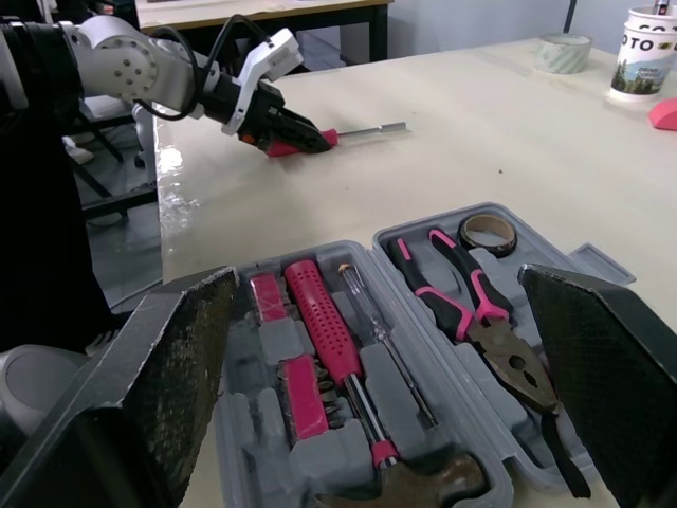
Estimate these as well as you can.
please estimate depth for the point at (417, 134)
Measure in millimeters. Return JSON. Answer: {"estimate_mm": 481}
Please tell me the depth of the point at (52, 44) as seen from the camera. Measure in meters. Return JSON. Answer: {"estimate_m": 0.320}
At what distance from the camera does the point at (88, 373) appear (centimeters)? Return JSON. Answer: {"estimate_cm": 5.7}
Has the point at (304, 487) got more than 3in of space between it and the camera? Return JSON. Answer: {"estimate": true}
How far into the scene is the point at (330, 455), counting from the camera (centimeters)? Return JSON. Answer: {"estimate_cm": 19.1}
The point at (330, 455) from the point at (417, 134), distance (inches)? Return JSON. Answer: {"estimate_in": 15.1}
